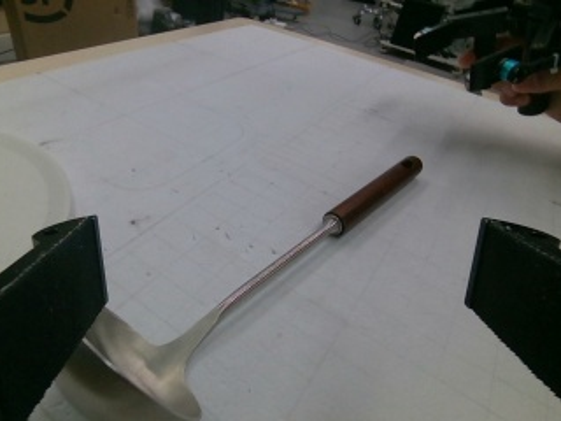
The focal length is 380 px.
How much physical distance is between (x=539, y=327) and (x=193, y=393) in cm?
13.0

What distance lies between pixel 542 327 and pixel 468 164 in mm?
332

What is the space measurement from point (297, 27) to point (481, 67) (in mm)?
3395

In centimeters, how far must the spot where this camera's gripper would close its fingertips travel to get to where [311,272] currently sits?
11.7

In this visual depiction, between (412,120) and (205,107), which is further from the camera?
(412,120)

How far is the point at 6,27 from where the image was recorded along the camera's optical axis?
206.1cm

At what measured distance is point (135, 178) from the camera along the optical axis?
0.26m

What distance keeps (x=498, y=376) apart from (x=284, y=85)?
0.36 metres

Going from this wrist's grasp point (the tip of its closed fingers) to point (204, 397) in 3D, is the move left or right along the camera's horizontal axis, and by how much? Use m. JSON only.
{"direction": "left", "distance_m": 0.032}

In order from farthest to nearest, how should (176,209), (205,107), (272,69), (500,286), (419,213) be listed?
(272,69) → (205,107) → (419,213) → (176,209) → (500,286)

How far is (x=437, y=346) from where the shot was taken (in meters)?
0.20

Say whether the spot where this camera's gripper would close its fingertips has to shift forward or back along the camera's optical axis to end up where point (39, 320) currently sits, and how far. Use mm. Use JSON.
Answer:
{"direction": "back", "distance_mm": 52}

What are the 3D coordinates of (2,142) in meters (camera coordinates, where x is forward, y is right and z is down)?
(0.250, -0.195, -0.048)

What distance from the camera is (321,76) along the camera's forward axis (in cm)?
50.0

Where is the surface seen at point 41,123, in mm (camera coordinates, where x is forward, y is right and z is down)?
(296, -197, -72)

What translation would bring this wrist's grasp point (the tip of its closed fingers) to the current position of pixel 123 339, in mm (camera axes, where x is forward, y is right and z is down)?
(44, -67, 48)

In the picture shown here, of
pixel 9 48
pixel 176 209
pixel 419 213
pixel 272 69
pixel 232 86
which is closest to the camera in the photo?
pixel 176 209

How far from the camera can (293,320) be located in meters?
0.20

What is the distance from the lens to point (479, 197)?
33.0cm

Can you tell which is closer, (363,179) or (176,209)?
(176,209)

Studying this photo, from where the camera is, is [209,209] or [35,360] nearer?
[35,360]

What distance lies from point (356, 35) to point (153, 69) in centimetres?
339.8

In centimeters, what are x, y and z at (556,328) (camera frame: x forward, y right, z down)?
(7.4, 5.0, 2.2)

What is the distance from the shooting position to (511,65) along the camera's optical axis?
305 mm

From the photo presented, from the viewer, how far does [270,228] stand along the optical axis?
25.0cm

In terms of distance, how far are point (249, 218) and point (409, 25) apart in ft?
10.91

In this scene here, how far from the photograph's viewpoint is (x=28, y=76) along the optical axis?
1.178 feet
